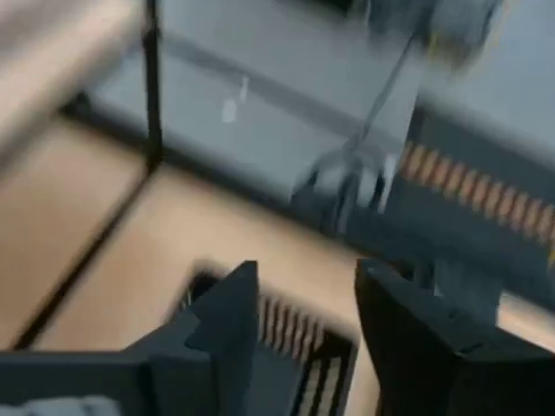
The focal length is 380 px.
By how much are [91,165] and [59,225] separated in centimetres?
5.9

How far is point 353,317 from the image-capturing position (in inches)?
11.65

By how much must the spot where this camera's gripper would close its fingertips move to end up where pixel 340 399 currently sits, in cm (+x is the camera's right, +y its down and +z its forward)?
(3.0, 9.8, 11.9)

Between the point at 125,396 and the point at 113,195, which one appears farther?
the point at 113,195

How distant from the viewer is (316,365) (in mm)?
260

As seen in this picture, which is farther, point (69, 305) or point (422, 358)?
point (69, 305)

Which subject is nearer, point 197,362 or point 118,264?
point 197,362

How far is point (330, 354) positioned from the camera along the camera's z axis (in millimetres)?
254

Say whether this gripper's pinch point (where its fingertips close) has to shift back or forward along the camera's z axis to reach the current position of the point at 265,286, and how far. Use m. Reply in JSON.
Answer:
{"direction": "forward", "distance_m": 0.181}

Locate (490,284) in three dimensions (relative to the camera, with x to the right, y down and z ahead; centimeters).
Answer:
(18.6, 6.7, 32.7)

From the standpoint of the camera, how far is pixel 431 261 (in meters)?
0.32

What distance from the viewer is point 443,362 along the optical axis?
0.06m

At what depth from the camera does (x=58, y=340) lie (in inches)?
9.24

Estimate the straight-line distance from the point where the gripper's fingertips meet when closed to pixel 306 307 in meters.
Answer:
0.19

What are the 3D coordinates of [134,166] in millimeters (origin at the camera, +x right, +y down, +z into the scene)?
(-122, -35, 317)

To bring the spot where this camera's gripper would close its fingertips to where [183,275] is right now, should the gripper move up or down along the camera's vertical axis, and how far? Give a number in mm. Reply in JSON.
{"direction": "down", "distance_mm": 31}

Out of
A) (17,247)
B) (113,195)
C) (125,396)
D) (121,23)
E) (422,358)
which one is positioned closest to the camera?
(125,396)

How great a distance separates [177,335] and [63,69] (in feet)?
1.25

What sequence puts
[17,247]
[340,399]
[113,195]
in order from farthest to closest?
[113,195] → [17,247] → [340,399]

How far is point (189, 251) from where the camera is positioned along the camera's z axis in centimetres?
28.9

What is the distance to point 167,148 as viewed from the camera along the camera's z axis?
335 mm

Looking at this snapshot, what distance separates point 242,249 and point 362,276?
20.9 cm

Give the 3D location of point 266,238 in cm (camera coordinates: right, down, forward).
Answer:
(-0.9, 2.6, 31.3)

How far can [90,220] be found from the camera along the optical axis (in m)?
0.28

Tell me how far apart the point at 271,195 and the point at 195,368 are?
0.942 feet

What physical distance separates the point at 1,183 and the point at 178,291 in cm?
16.0
